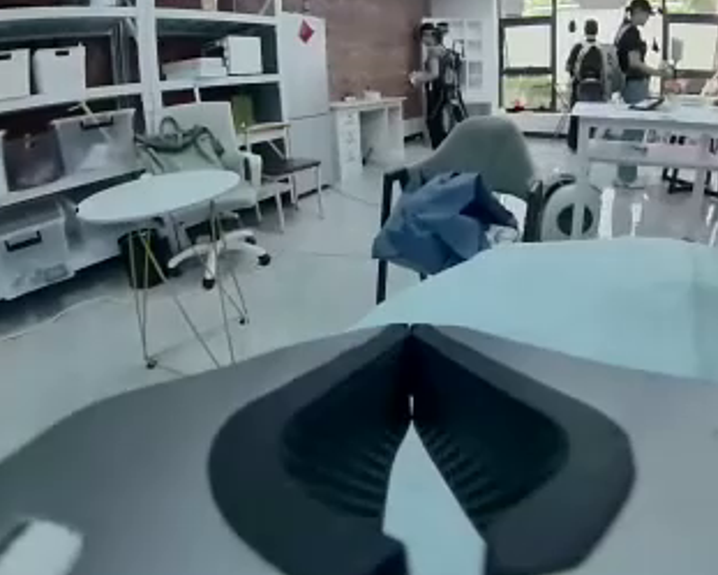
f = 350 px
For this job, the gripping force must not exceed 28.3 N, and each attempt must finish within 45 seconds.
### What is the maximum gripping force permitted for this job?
28.3 N

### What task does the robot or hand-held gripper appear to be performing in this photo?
No clear task is evident

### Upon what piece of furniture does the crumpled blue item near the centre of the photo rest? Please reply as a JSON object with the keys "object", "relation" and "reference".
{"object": "crumpled blue garment", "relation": "on", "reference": "chair"}

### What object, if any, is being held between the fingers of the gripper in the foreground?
Nothing visible

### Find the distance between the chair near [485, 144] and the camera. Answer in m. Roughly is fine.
1.1 meters

